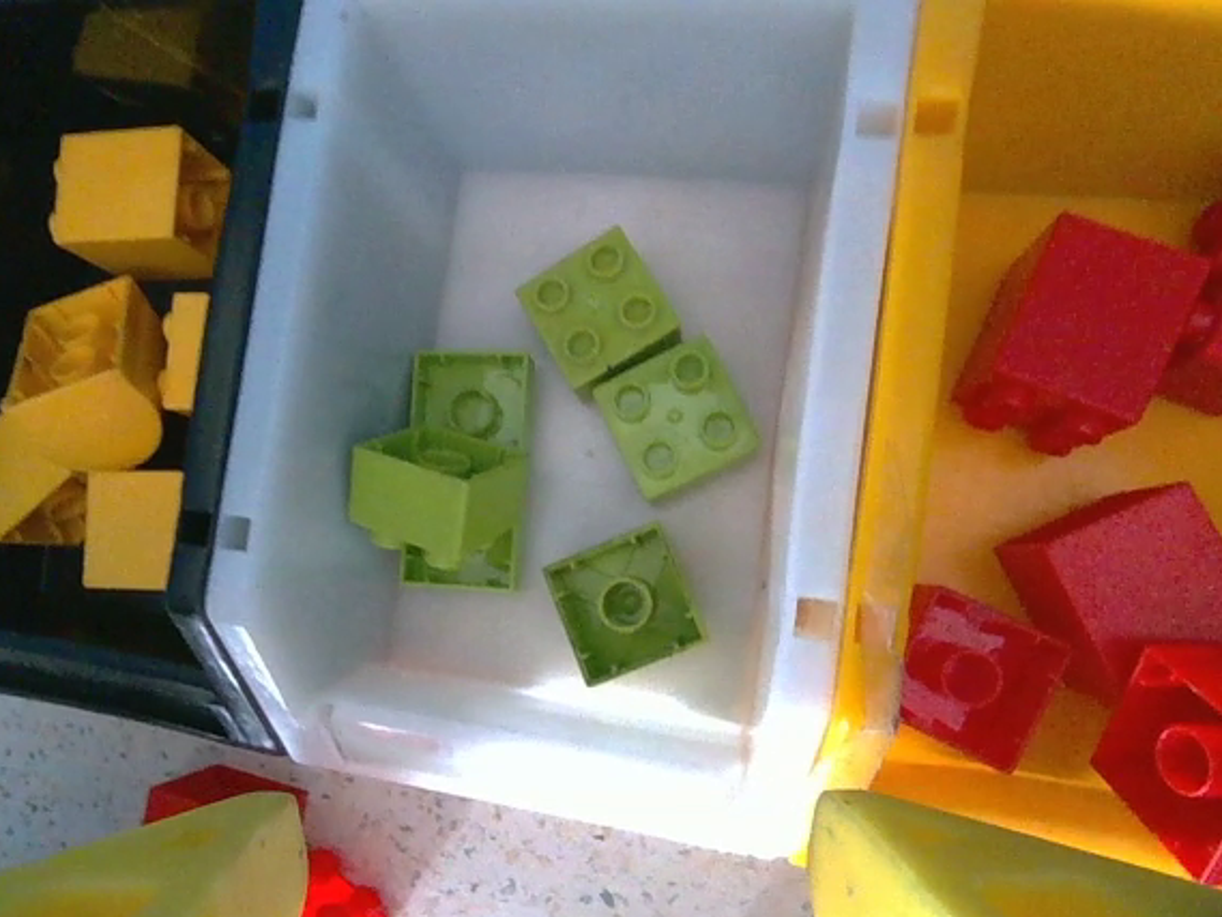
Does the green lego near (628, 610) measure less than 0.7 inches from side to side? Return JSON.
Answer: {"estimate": false}
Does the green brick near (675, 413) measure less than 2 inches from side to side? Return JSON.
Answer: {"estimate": true}
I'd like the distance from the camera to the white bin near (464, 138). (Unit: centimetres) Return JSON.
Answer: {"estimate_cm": 22.4}
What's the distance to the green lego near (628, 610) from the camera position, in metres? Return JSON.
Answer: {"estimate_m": 0.207}
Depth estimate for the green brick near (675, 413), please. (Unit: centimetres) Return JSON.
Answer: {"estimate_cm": 20.7}
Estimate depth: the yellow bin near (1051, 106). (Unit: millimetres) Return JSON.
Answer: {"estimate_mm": 173}
